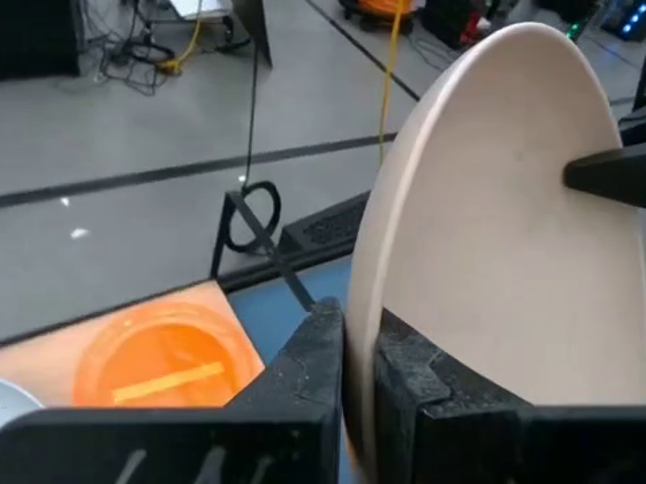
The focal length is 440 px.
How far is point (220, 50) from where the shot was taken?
2.671 m

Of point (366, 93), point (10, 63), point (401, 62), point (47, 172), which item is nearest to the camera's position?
point (47, 172)

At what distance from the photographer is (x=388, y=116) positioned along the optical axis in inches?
107.36

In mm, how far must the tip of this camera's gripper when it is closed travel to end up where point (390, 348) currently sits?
32

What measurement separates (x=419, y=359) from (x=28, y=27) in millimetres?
2436

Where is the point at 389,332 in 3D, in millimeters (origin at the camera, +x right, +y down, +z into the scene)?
(13, 18, 84)

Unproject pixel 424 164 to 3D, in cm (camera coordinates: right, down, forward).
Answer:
(3.0, -2.3, 13.1)

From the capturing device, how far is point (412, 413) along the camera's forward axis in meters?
0.063

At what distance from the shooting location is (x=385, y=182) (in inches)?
3.83

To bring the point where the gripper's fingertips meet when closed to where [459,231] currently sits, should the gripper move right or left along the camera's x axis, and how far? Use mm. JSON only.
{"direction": "right", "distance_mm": 41}

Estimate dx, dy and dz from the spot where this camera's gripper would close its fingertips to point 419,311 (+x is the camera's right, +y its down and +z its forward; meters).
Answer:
(0.022, 0.001, 0.025)

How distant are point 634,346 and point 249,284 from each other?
16.19 inches

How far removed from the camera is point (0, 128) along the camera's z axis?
175.1 cm

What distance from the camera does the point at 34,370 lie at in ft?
1.189

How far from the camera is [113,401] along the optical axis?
14.42 inches

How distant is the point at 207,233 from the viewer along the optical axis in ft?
5.532

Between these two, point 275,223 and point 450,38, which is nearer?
point 275,223

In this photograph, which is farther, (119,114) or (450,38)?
(450,38)

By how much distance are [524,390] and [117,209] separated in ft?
5.619

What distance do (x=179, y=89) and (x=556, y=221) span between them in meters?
2.403

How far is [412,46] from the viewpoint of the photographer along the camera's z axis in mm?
3522

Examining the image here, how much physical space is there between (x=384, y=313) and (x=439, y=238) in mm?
59

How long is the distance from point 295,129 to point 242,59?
71.4 cm

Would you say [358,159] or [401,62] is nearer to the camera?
[358,159]

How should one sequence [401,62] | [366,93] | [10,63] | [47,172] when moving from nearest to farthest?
[47,172] < [10,63] < [366,93] < [401,62]

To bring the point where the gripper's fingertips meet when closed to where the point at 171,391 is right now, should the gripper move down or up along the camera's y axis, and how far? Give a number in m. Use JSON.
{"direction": "down", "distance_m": 0.115}

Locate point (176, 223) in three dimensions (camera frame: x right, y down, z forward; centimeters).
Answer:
(-56.7, -7.0, 167.4)
